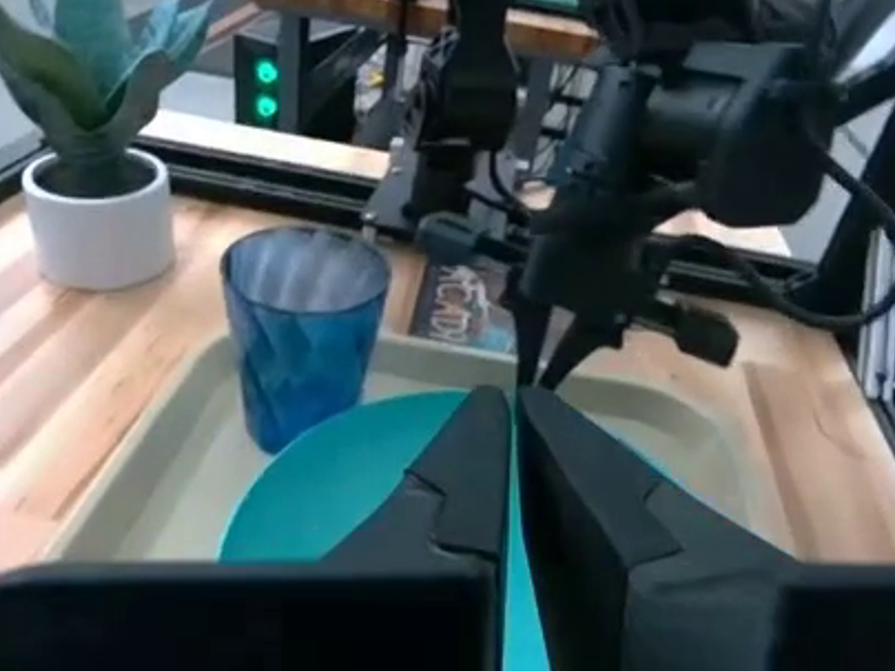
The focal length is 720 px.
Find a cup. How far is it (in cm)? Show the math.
Position in the image: (304, 337)
Edge pixels: (236, 347), (378, 323)
Apparent size = sqrt((378 - 236)^2 + (347 - 323)^2) = 144 px
Actual size ≈ 7.9 cm
Depth = focal length * actual size / apparent size = 720 * 7.9 / 144 = 39.5 cm
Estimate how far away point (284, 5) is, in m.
1.58
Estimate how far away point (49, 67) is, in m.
0.44
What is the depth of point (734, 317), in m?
0.63
